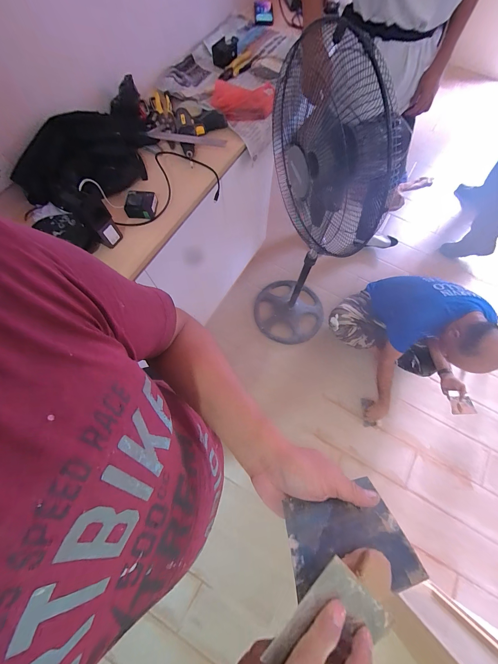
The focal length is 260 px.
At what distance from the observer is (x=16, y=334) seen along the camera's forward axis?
6.10 inches

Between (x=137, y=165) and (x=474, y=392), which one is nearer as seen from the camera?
(x=137, y=165)

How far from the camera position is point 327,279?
177.1 centimetres

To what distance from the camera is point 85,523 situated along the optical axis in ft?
0.58

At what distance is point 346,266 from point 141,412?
1.78 meters

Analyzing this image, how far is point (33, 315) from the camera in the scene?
0.531 feet

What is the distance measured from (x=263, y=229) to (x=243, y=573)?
174.9 centimetres

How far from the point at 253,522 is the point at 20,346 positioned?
1.43 metres

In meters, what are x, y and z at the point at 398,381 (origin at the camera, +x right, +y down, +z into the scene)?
(0.933, 0.307, 1.598)

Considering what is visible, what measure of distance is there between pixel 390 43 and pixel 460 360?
1072 millimetres

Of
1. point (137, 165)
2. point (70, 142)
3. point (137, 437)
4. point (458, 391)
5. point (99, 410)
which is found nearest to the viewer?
point (99, 410)

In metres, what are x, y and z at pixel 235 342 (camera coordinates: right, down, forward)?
(-0.082, 0.065, 1.544)

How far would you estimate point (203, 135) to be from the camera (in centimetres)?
84.2

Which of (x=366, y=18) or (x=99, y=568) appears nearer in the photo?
(x=99, y=568)

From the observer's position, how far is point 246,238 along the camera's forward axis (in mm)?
1489

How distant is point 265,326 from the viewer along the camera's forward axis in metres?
1.58

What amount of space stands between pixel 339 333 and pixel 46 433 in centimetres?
131.7

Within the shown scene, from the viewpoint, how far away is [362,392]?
1370 mm

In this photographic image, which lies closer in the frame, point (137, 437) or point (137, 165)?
point (137, 437)

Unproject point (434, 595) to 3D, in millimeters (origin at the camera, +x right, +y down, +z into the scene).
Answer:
(781, 1112, 1082)

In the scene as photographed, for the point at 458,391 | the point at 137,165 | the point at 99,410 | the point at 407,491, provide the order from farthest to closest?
the point at 407,491, the point at 458,391, the point at 137,165, the point at 99,410

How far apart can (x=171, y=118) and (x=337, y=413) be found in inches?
60.07

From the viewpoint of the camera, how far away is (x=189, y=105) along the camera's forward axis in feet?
2.98
